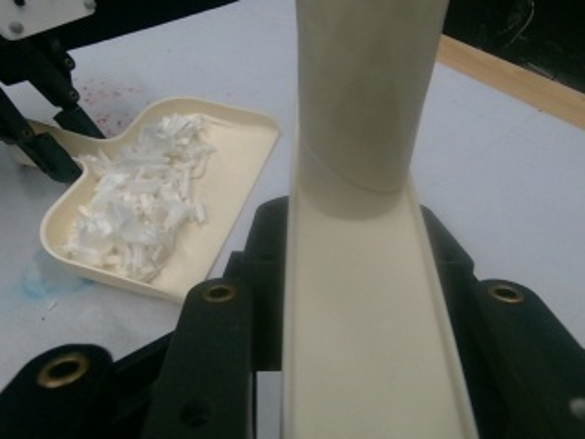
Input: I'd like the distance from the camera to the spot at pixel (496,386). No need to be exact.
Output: 59 mm from the camera.
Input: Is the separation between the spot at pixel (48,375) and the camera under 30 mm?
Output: No
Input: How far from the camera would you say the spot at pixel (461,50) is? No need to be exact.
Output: Somewhere near 460 mm.
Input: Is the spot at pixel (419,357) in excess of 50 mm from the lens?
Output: Yes
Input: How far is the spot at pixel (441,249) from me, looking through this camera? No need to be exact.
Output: It's about 87 mm away.
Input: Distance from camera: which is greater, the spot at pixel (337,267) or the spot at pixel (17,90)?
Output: the spot at pixel (17,90)
